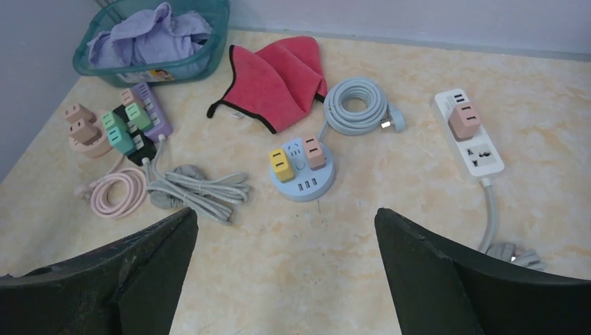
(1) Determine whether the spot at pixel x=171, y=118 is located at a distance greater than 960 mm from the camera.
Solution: no
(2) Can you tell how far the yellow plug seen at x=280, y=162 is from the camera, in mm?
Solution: 466 mm
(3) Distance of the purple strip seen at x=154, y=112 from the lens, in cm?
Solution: 63.1 cm
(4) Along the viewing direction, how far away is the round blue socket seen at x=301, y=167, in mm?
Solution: 503 mm
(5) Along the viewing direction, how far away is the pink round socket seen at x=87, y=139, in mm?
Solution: 630 mm
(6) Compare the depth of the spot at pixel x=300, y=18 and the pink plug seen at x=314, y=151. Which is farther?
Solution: the spot at pixel x=300, y=18
